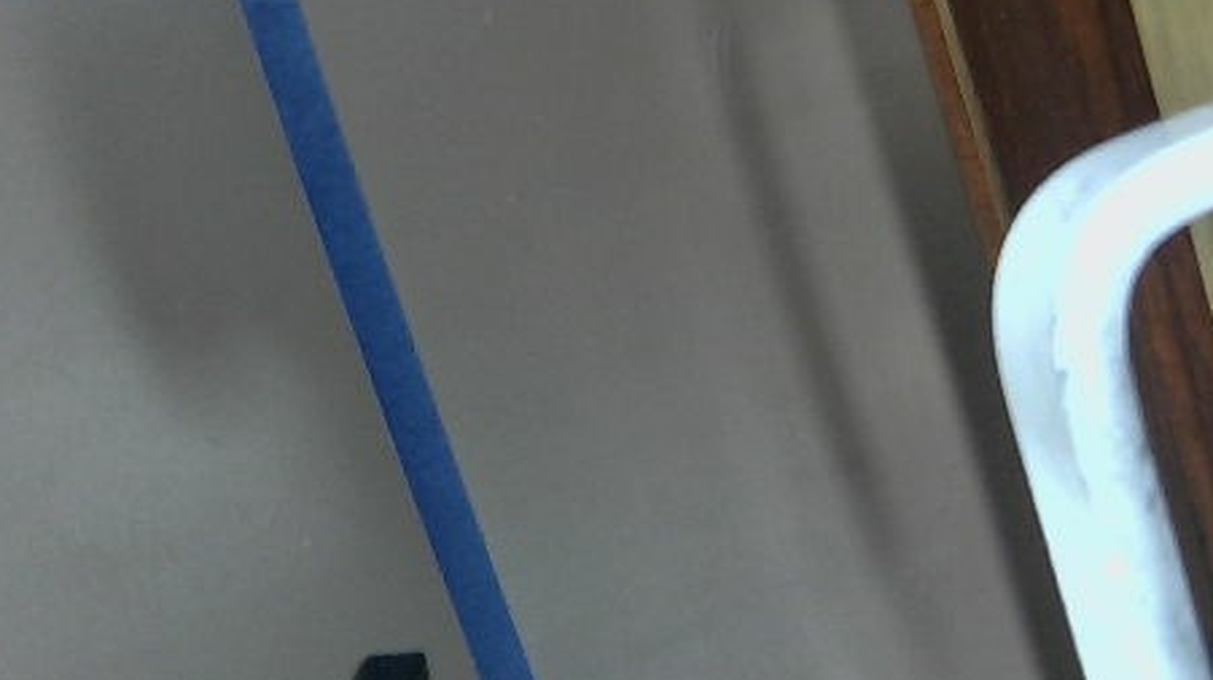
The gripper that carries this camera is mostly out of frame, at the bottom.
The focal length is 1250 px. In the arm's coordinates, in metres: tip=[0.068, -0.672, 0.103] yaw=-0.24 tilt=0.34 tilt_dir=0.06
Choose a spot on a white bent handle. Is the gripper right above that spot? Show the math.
White bent handle: at (1085, 235)
Where the gripper would land: (606, 498)
Offset right in the image ≈ 0.018 m
Offset up in the image ≈ 0.057 m
Image right, in the arm's axes = (cos(yaw), sin(yaw)) = (cos(-0.24), sin(-0.24)) = (0.971, -0.238)
Image up, in the arm's axes = (-sin(yaw), cos(yaw)) = (0.238, 0.971)
Move = offset right × image right + offset up × image up = 0.018 × (0.971, -0.238) + 0.057 × (0.238, 0.971) = (0.031, 0.051) m
Target = tip + move = (0.068, -0.672) + (0.031, 0.051) = (0.099, -0.621) m
Distance to move = √(0.031² + 0.051²) = 0.060 m
Lined up (within 0.02 m)? 0.060 ≥ 0.02, so no
